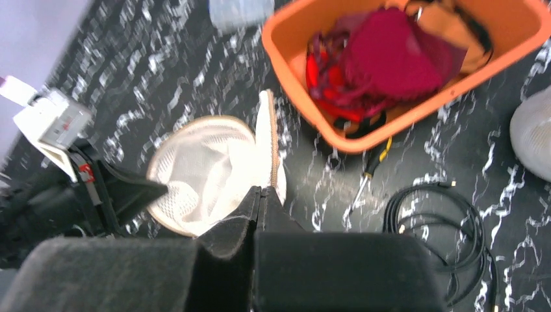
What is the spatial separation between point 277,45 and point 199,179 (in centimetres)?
28.2

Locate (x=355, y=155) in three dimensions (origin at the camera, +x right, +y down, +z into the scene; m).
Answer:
(0.145, -0.006, 0.512)

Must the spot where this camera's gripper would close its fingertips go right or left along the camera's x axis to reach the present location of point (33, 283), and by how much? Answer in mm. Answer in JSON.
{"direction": "left", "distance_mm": 18}

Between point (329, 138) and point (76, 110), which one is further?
point (329, 138)

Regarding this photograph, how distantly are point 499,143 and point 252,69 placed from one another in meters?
0.475

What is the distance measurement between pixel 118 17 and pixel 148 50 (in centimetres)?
13.9

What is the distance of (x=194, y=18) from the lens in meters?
0.647

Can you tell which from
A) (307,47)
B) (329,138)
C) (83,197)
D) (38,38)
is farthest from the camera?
(38,38)

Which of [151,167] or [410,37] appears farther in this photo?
[410,37]

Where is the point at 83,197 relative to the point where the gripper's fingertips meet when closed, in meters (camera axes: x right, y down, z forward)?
(-0.176, 0.019, 0.117)

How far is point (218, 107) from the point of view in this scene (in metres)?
0.583

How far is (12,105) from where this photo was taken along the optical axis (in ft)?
2.088

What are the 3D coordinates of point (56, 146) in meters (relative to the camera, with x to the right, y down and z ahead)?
(-0.191, -0.011, 0.243)

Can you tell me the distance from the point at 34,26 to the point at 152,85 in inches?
12.09

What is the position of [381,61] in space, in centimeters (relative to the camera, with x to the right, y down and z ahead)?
(15.6, -14.5, 41.6)

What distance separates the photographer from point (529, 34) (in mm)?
422

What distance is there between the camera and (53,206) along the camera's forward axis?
0.259 metres

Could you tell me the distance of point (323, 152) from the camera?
1.719 ft

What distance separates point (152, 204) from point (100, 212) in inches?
2.88

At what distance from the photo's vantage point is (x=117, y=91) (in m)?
0.636

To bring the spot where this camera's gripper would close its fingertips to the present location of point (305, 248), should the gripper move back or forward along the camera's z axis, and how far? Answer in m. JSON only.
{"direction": "back", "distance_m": 0.116}

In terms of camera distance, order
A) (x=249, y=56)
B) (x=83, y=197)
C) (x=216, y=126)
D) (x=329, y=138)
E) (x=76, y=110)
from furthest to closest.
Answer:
1. (x=249, y=56)
2. (x=329, y=138)
3. (x=216, y=126)
4. (x=83, y=197)
5. (x=76, y=110)

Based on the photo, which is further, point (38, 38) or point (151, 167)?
point (38, 38)

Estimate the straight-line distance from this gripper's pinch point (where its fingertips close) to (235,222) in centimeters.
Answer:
5.7

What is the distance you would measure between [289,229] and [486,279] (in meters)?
0.500

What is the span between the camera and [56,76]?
677 millimetres

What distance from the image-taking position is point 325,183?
510 mm
